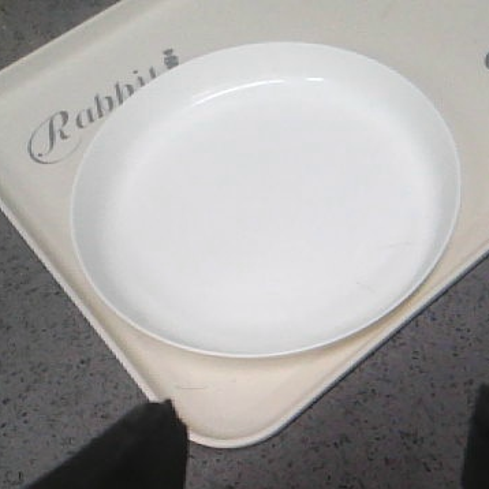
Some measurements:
camera range to the plate (mm) ... 335
the plate width (mm) ... 183
